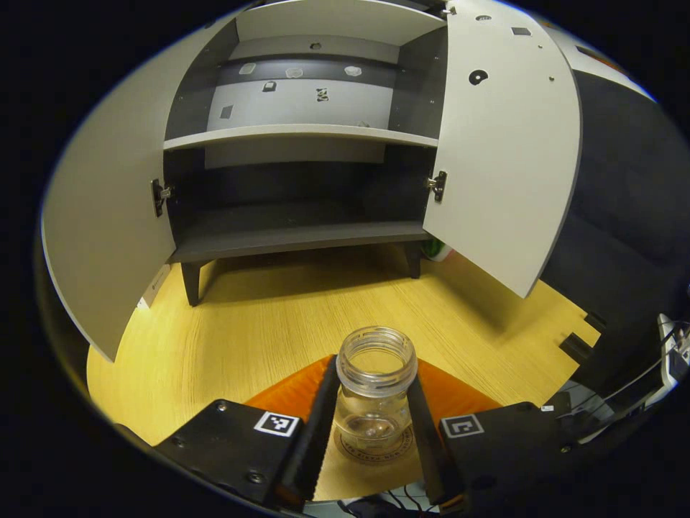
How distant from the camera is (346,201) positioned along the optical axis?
0.59 m

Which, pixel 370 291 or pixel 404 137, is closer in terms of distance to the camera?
pixel 404 137

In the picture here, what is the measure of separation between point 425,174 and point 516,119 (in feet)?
0.76

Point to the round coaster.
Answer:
(376, 455)

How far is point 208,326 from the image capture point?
13.53 inches

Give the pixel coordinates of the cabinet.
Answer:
[305,137]

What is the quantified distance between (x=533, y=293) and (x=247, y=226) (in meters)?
0.70

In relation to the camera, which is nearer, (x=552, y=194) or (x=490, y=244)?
(x=552, y=194)

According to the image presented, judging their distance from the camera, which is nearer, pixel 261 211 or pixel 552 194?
pixel 552 194

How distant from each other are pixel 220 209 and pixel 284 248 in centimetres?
28.6

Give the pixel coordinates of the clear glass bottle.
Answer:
[375, 392]

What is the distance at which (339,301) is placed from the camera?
0.43 metres

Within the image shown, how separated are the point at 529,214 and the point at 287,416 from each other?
12.10 inches

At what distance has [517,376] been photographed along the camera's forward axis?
24.4 cm

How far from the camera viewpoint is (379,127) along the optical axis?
542mm

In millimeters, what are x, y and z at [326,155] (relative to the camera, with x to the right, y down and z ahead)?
(-56, -311, 557)

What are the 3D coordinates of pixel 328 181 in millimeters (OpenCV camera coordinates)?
(-51, -243, 606)

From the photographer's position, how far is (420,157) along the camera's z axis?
16.35 inches

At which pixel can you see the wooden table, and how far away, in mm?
(261, 324), 365 mm

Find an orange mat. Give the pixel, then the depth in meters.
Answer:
(452, 392), 0.091 meters

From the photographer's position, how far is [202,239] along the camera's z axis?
1.224ft

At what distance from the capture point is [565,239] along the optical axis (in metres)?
0.45
